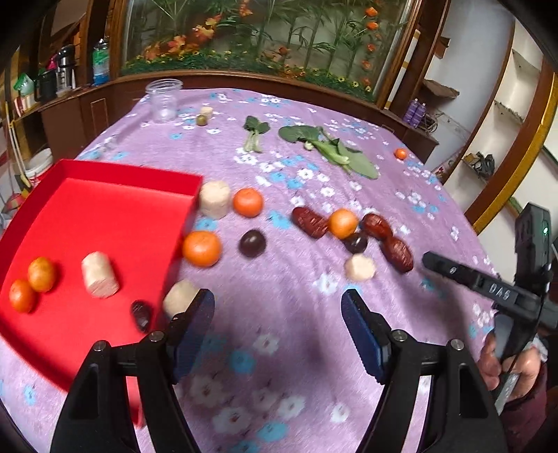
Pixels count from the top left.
Guess how far the spot at 332,76 is from the lens. Round it. Write numbers in words.
=> Forty-four inches
How far from the spot at 415,305 is the spot at 97,189? Round it. Write numbers in words.
=> Seventeen inches
Guess how far the spot at 163,127 is from the lens. Round it. Write numbers in words.
=> Fourteen inches
How much farther off is the spot at 278,172 than the spot at 391,393? Round it. Write numbers in words.
=> Ten inches
The spot at 97,189 vs the spot at 273,317: is the first one nearer the camera? Write 1 for yes and 0 for no.
=> 0
Camera-to-spot at 415,305 range? Round it. Write numbers in words.
=> Eight inches
What's the as-the-crow-flies distance from the spot at 163,127 to the spot at 278,172? Round it. Write numbers in words.
=> Ten inches
What's the spatial distance between the spot at 273,317 and the spot at 332,76? Round it. Write numbers in words.
=> Fifty-nine inches
